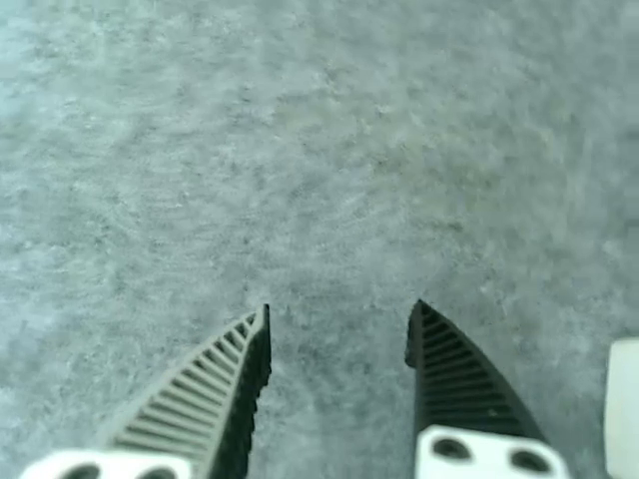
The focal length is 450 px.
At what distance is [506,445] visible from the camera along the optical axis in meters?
0.076

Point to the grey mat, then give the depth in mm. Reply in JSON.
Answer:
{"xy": [301, 150], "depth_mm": 182}

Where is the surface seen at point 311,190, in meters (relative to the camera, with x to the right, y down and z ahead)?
(-0.003, -0.020, 0.178)

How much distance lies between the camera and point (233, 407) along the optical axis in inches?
3.47

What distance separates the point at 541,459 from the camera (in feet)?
0.245

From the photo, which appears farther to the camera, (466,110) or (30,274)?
(466,110)

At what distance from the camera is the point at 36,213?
0.562ft

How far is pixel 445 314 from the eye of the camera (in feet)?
0.547

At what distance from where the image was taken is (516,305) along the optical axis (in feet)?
0.554

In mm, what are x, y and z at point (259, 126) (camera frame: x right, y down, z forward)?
(-24, -46, 184)

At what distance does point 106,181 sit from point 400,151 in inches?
4.61

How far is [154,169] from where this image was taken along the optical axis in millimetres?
178

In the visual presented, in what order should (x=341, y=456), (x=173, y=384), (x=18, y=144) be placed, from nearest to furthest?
(x=173, y=384)
(x=341, y=456)
(x=18, y=144)

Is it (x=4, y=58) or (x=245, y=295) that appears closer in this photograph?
(x=245, y=295)

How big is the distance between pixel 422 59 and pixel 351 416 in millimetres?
149

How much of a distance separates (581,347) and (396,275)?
0.072 meters

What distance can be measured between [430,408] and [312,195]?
106mm

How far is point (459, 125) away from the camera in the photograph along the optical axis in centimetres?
18.9
